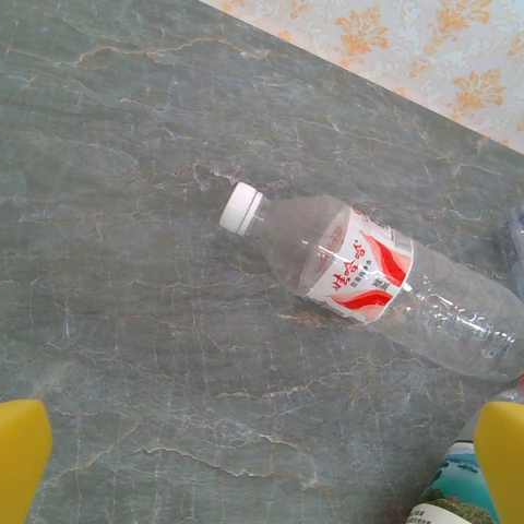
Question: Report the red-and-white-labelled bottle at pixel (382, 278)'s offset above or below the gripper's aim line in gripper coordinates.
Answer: 5.0 centimeters down

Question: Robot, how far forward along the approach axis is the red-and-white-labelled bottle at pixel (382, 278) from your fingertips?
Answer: Roughly 16.2 centimeters

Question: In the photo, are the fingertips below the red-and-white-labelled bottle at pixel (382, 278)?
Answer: Yes

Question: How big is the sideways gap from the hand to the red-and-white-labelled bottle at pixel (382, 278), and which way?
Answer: 7.3 centimeters to the right

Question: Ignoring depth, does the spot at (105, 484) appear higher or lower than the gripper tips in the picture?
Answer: Lower

